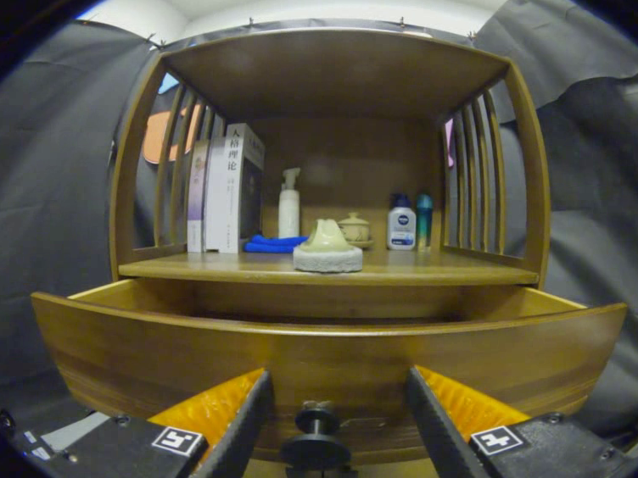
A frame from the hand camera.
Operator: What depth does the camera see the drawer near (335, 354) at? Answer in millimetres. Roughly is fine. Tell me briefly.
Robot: Roughly 131mm from the viewpoint.
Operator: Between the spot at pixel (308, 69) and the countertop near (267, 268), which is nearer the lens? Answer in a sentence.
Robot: It looks like the countertop near (267, 268) is nearer.
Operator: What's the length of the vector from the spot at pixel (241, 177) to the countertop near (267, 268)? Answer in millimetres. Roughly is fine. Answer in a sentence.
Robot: My estimate is 248mm.
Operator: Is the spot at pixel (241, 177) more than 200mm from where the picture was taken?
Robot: Yes
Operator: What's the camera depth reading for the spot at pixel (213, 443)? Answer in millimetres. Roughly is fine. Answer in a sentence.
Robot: That's 62mm.
